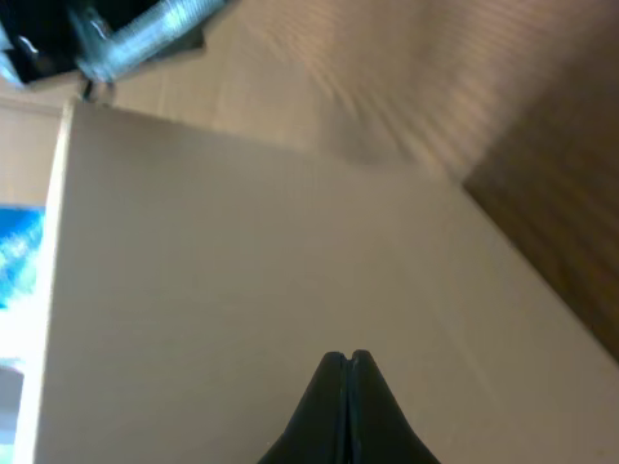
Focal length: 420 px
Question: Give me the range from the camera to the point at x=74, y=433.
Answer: 7.6cm

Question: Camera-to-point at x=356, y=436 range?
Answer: 6.0cm

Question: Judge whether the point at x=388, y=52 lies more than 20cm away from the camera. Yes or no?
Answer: Yes

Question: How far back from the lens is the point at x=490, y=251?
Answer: 22.3cm

